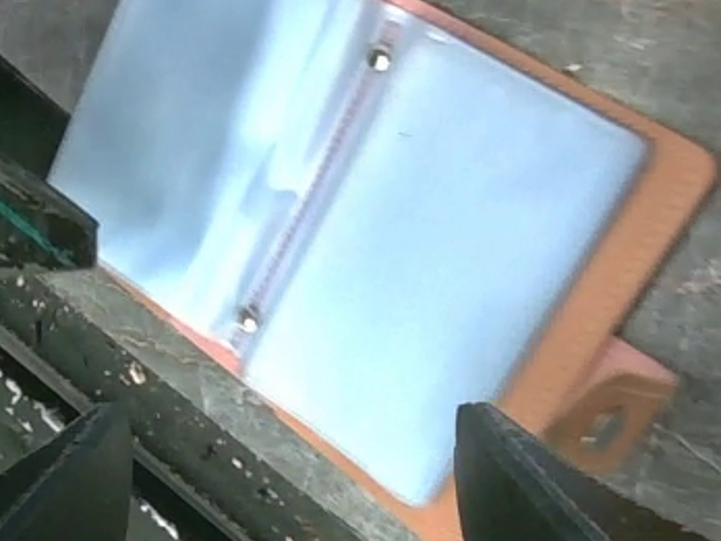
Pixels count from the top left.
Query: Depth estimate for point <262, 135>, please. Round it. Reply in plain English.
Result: Point <262, 135> is at a depth of 22 centimetres.
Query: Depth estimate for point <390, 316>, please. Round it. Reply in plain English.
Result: Point <390, 316> is at a depth of 21 centimetres.
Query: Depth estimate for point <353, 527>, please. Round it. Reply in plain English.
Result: Point <353, 527> is at a depth of 22 centimetres.
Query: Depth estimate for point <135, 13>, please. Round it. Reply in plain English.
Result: Point <135, 13> is at a depth of 24 centimetres.
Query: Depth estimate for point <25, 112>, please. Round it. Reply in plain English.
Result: Point <25, 112> is at a depth of 23 centimetres.
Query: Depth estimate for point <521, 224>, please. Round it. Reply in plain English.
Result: Point <521, 224> is at a depth of 19 centimetres.
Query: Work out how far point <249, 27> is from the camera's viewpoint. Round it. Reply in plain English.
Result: As far as I can tell, point <249, 27> is 22 centimetres from the camera.
